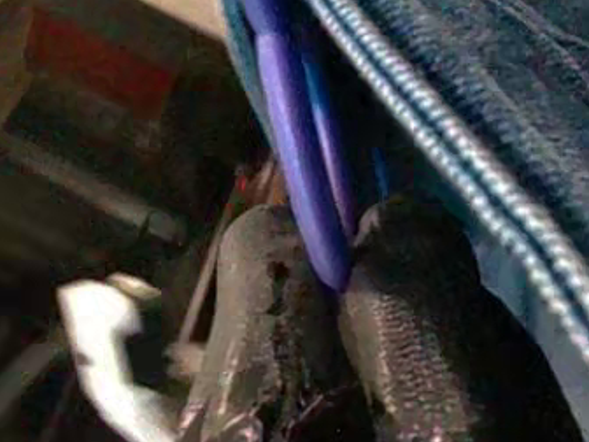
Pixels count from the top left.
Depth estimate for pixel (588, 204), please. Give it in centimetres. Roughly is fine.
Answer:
about 7 cm
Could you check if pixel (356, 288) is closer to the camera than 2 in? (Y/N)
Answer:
N
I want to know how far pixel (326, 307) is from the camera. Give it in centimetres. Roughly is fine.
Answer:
about 7 cm
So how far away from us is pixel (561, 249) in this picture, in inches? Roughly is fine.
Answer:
about 3 in
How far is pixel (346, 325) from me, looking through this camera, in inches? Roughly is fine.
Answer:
about 3 in
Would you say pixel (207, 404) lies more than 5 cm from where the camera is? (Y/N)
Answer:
Y
